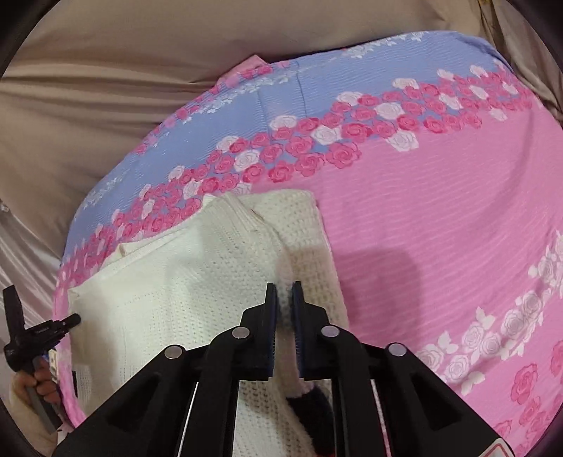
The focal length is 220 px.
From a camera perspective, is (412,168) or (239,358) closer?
(239,358)

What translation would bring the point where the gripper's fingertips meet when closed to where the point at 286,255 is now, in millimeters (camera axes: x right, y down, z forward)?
(3, -23, 15)

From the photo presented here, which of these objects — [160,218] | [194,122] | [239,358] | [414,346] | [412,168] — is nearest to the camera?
[239,358]

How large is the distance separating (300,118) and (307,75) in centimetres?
13.0

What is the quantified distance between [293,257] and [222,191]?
0.489 feet

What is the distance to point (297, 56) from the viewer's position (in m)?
0.361

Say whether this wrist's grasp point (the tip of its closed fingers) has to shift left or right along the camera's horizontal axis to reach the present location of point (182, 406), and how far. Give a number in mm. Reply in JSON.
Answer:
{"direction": "left", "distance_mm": 34}

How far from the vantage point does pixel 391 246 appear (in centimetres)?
15.2

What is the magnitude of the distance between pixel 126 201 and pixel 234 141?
0.262 meters

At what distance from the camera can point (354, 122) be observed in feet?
0.743

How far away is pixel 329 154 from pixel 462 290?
18.3 centimetres

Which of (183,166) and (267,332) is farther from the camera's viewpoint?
(183,166)

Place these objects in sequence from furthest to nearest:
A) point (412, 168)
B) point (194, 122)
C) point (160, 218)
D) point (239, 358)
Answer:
point (194, 122) → point (160, 218) → point (412, 168) → point (239, 358)

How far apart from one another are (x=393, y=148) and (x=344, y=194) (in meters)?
0.081

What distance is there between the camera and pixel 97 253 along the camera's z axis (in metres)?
0.335

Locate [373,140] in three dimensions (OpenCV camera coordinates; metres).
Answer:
(0.101, -0.104, 0.205)

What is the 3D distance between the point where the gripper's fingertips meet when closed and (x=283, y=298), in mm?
8

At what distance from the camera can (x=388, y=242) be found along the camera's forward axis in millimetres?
155

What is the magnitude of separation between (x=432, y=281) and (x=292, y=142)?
0.212 m

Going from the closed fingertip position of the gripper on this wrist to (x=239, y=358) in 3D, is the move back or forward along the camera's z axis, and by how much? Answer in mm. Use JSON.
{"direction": "back", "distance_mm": 60}

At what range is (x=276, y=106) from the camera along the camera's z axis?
0.956 ft

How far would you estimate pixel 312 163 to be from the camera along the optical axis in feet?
0.726

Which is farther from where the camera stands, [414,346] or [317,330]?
[414,346]

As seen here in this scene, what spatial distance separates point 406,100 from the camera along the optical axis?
0.680 ft

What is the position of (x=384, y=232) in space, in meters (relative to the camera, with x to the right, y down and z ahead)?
(0.083, -0.002, 0.159)

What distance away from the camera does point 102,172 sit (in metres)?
0.458

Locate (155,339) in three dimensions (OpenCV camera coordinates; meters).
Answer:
(-0.137, 0.113, 0.187)
